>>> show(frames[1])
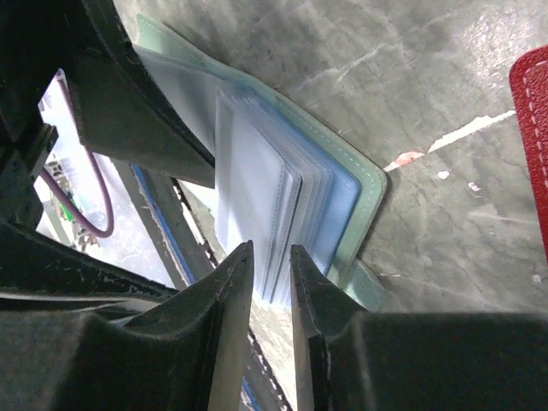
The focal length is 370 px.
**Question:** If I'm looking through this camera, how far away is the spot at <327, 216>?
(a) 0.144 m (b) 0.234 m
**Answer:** (a)

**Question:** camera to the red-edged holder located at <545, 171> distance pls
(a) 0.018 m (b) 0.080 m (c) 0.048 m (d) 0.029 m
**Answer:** (b)

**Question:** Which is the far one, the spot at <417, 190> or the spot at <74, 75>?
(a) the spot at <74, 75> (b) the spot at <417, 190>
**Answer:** (a)

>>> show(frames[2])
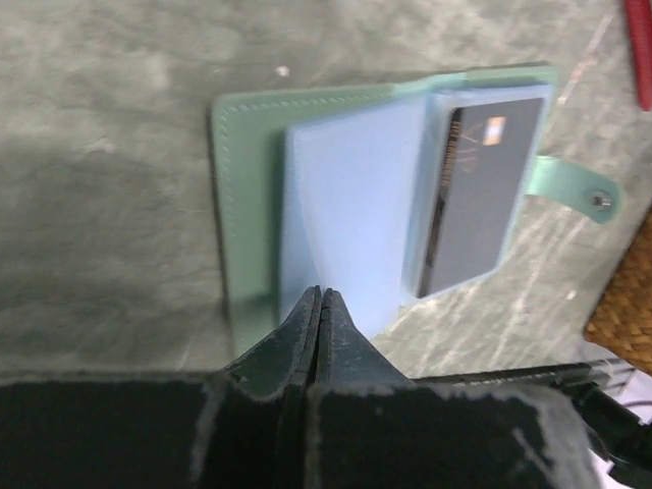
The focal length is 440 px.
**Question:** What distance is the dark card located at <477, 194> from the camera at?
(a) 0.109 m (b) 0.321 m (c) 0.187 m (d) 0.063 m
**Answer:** (c)

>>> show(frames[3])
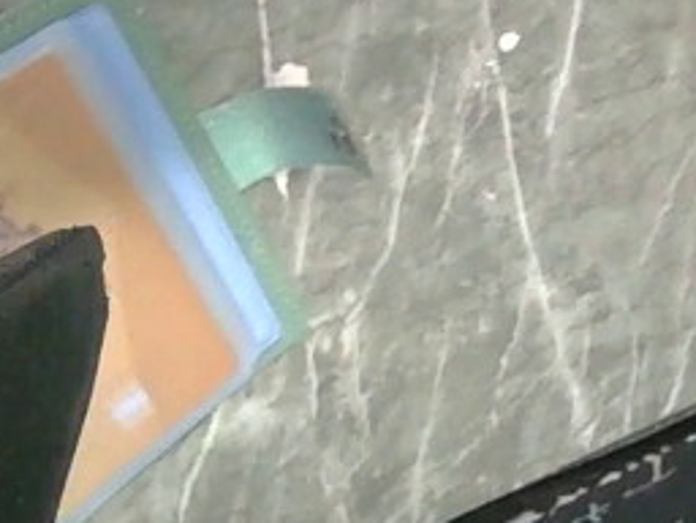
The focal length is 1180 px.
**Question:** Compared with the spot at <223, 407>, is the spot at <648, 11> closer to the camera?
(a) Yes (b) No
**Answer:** (b)

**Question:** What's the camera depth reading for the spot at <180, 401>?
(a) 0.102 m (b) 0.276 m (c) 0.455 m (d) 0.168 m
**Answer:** (b)

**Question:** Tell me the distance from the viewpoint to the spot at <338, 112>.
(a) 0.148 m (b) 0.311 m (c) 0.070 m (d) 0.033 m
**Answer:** (b)

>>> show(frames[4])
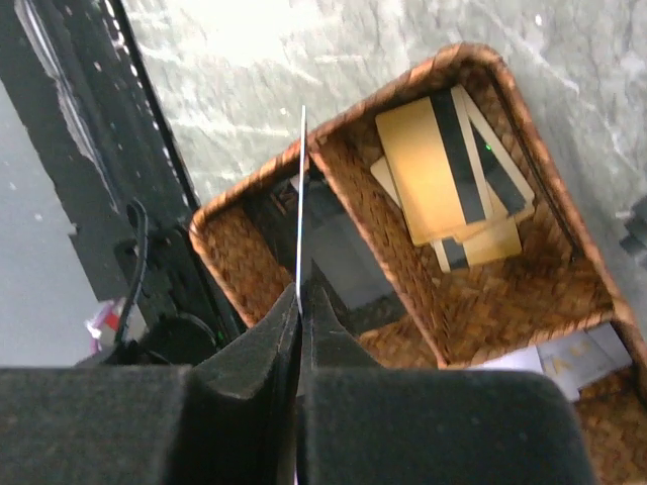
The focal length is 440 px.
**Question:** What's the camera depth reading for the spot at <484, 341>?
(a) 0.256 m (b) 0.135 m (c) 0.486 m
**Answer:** (a)

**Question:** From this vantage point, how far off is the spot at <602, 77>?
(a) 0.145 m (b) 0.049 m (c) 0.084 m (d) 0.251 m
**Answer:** (d)

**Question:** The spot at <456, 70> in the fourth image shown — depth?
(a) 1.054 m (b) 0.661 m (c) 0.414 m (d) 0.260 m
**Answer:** (d)

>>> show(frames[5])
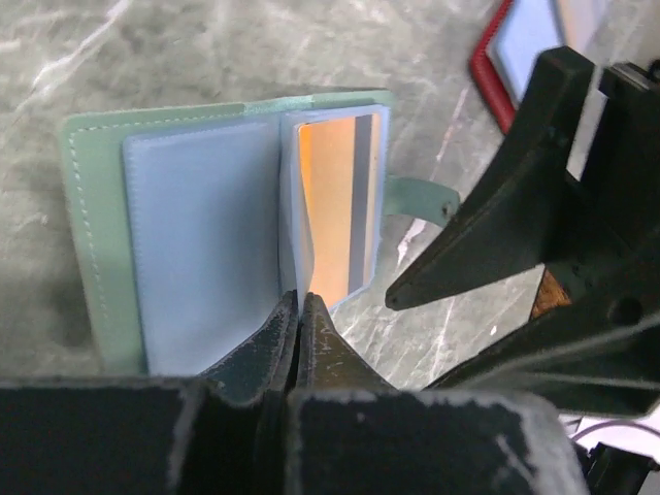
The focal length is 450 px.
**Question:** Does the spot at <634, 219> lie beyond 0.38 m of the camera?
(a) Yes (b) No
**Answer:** (b)

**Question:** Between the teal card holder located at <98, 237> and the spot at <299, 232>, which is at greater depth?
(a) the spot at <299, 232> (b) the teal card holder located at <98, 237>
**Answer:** (a)

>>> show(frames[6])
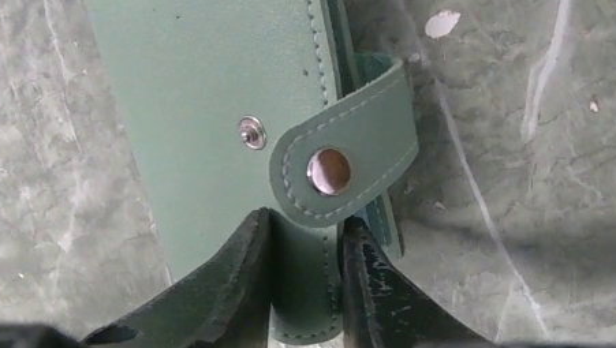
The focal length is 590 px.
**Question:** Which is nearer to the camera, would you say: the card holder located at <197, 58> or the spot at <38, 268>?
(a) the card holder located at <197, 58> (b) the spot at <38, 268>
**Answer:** (a)

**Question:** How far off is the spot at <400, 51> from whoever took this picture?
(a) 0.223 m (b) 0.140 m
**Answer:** (b)

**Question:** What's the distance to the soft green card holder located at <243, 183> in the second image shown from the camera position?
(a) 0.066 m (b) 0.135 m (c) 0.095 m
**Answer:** (b)

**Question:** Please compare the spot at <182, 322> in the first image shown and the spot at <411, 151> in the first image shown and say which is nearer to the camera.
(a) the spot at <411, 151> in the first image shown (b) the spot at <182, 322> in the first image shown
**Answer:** (b)

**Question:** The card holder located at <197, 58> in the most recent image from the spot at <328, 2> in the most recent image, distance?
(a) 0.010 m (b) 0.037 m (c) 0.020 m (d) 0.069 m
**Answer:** (b)

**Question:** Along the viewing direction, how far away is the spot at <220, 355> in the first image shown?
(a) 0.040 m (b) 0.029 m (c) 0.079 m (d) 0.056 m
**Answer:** (c)

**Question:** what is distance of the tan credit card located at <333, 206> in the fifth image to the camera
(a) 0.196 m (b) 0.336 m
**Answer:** (a)

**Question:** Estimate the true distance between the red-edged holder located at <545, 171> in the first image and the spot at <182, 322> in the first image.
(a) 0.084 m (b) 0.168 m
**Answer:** (a)

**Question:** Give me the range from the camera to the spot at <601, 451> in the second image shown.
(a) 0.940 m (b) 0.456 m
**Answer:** (b)

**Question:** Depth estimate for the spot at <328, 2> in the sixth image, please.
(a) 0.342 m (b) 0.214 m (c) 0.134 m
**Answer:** (c)

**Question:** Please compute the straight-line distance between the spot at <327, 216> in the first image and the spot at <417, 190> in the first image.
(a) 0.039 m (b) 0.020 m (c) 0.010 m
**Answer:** (a)

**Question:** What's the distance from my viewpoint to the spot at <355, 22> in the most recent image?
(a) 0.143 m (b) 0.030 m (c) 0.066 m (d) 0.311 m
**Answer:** (a)

